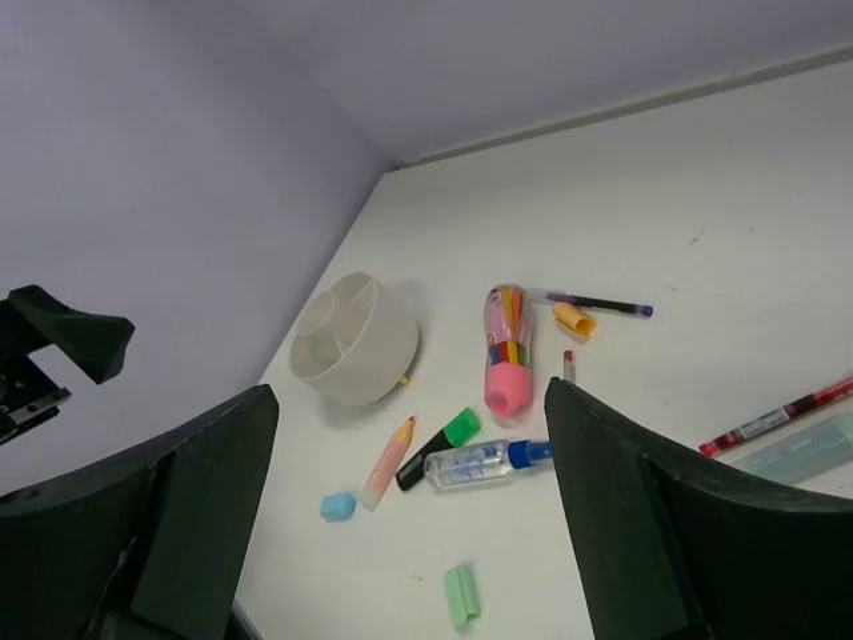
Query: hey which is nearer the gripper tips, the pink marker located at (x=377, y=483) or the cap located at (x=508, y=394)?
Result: The cap
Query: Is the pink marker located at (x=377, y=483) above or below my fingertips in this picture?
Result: Below
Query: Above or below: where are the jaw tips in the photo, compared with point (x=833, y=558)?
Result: Above
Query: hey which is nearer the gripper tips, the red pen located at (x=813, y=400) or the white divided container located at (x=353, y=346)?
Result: The red pen
